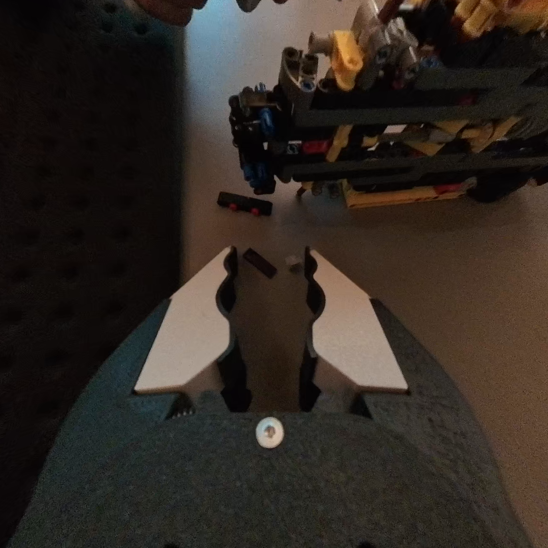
**Camera distance of the point at x=256, y=255?
1. 261 mm 2. 432 mm 3. 158 mm**
3. 158 mm

**Would you say the point at x=302, y=283 lies more than 300 mm from where the camera is?
1. No 2. Yes**
1. No

**How far away from the viewer does the point at x=509, y=188 sit?
1. 23 mm 2. 92 mm 3. 46 mm 4. 182 mm**
4. 182 mm

**Looking at this photo, what's the depth of the point at x=399, y=171?
1. 105 mm 2. 153 mm 3. 72 mm**
2. 153 mm

